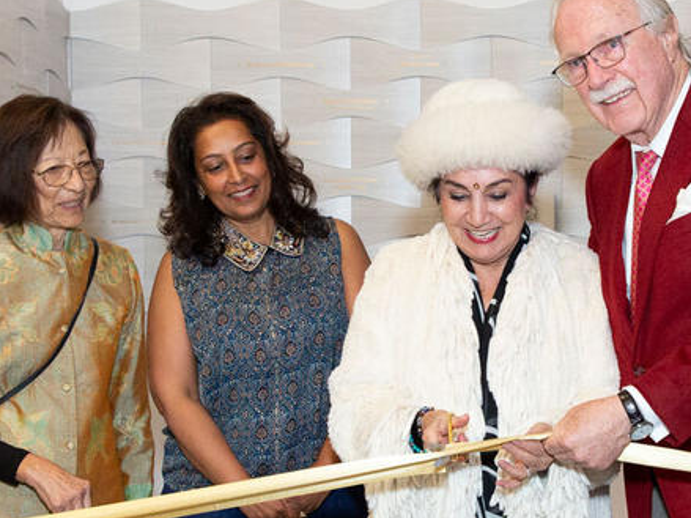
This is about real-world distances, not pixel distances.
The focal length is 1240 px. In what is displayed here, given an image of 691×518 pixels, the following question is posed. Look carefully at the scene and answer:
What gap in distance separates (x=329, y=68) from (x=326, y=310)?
2.35 meters

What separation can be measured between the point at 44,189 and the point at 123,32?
2.54 meters

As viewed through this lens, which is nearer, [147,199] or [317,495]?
[317,495]

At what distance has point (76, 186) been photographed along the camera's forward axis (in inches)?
104

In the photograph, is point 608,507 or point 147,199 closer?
point 608,507

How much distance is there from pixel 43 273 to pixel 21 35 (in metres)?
2.15

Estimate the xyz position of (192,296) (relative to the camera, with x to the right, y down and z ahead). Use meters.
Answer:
(-0.35, 0.09, 2.85)

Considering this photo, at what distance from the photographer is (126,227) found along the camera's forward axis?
502 centimetres

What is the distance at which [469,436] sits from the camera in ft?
7.86

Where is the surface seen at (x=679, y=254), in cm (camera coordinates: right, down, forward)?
(63, -1, 241)

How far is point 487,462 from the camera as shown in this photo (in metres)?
2.47

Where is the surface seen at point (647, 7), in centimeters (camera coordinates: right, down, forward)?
(58, -49, 249)

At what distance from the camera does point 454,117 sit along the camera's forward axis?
248 centimetres

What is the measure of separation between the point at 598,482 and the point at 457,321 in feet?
1.42

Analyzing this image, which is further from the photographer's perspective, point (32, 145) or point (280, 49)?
point (280, 49)

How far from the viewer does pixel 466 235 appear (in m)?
2.54

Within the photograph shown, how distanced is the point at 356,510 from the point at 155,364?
0.58 m

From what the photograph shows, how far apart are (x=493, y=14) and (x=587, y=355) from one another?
280cm

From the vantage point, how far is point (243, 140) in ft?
9.51

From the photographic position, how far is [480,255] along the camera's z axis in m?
2.54

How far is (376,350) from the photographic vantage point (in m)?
2.54
